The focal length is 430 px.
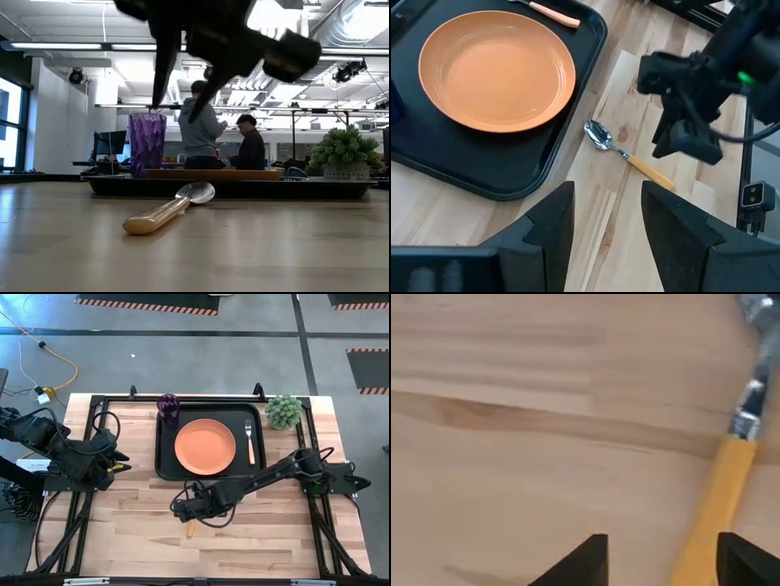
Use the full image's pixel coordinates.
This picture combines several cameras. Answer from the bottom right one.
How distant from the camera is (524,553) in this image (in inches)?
9.15

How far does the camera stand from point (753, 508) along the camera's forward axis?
171mm

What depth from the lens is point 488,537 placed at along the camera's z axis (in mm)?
242

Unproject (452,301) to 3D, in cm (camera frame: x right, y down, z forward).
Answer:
(-6.3, -6.6, 21.7)

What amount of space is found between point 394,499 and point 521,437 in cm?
10.7

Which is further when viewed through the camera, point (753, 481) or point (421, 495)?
point (421, 495)

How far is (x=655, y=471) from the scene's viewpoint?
18.8cm

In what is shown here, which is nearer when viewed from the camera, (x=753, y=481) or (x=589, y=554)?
(x=589, y=554)

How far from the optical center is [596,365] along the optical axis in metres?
0.190

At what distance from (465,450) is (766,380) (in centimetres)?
15.5

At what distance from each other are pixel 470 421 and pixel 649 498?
0.335ft

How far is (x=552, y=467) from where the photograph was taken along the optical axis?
0.696ft

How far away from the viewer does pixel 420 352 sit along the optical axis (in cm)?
23.3

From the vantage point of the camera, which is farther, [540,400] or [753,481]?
[540,400]

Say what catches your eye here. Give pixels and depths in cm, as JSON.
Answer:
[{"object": "spoon", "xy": [749, 424], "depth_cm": 16.2}]

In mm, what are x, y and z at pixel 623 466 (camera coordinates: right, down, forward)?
(18, 12, 194)

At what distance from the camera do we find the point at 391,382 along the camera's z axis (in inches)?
9.76

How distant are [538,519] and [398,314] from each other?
127 millimetres
